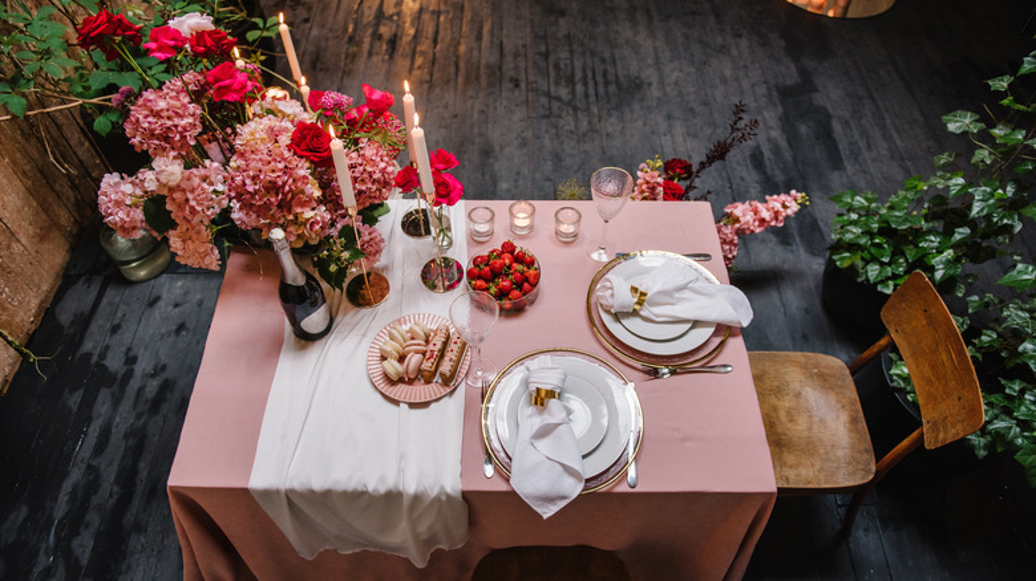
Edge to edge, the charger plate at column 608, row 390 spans 32 cm.
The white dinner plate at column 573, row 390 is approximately 27 cm in width.
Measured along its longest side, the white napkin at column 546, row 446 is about 30 cm.
